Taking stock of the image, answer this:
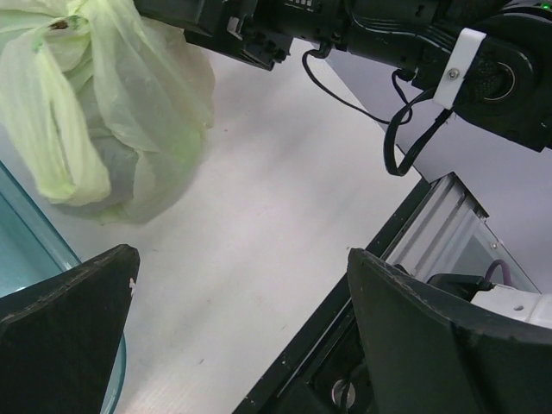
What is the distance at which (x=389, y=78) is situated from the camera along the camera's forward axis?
0.58 metres

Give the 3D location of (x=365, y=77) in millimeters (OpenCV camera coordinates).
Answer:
(140, -205, 601)

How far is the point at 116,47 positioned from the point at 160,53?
0.128 ft

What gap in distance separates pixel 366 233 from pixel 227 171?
203mm

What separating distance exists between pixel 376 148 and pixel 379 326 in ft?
1.57

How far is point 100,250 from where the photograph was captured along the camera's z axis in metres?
0.34

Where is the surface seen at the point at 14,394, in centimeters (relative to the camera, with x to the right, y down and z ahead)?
(-5.3, 3.8, 7.1)

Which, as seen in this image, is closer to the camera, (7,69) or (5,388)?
(5,388)

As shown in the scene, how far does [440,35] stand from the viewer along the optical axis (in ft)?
0.66

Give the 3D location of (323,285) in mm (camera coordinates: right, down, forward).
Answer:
(56, 93, 446)

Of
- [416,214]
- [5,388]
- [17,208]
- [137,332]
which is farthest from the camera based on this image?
[416,214]

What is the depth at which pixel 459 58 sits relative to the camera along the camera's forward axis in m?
0.19

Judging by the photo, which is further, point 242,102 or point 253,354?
point 242,102

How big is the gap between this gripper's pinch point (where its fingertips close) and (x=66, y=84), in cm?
16.4

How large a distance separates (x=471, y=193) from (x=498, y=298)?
34.3 cm

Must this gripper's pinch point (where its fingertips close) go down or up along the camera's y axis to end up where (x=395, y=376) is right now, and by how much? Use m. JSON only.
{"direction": "down", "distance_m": 0.026}

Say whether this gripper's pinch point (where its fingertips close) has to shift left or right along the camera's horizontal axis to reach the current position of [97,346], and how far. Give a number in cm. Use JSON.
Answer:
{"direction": "left", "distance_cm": 4.0}

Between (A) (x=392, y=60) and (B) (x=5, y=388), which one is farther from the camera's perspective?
(A) (x=392, y=60)

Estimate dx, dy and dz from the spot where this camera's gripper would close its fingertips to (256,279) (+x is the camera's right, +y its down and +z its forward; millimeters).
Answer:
(-7, 60, 261)

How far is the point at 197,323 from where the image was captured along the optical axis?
366mm

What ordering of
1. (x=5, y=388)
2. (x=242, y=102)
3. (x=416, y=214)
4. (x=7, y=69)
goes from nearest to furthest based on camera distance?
1. (x=5, y=388)
2. (x=7, y=69)
3. (x=242, y=102)
4. (x=416, y=214)

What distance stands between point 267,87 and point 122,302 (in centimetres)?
41.9

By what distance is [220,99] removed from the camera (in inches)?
18.08

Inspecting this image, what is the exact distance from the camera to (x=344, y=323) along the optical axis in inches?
17.32

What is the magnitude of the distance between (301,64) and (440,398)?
0.52 m

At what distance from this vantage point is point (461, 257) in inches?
22.38

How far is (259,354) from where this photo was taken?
385 millimetres
